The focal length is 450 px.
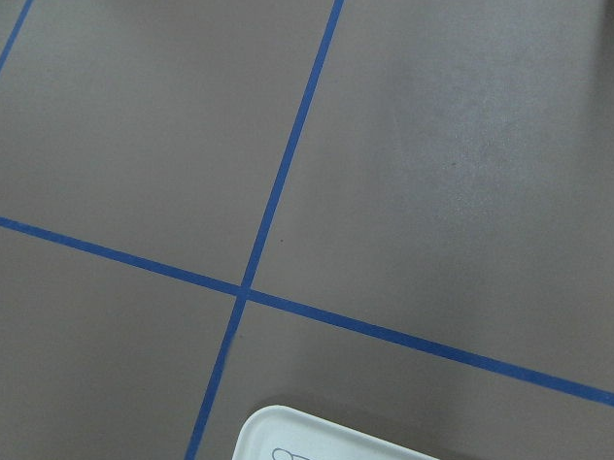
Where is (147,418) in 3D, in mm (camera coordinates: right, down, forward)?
(-147, 174, 412)

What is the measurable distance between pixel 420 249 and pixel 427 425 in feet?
0.479

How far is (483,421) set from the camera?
35.8cm

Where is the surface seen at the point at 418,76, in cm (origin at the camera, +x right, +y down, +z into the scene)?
(10.9, -15.1, 44.0)

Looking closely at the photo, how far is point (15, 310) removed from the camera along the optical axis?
468mm

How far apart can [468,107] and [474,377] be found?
0.798 ft

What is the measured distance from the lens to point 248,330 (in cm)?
41.3

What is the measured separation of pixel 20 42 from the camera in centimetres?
55.8

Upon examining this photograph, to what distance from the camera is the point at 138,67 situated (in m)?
0.511

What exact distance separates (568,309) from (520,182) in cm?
11.4

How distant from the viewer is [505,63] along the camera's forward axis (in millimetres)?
425

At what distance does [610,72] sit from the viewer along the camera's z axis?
0.403 metres

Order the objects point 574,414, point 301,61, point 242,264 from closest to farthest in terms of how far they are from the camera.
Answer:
1. point 574,414
2. point 242,264
3. point 301,61

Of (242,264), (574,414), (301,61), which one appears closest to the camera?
(574,414)

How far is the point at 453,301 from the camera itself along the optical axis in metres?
0.384

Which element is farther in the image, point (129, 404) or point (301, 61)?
point (301, 61)

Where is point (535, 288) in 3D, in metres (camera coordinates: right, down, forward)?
(0.191, 0.049, 0.373)

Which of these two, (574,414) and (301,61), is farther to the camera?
(301,61)

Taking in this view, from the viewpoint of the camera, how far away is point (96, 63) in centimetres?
52.5

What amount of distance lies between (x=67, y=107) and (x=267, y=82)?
240 millimetres

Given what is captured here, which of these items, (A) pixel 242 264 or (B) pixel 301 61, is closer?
(A) pixel 242 264

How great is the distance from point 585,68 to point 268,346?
0.386 metres

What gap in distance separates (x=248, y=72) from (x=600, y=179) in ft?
1.158
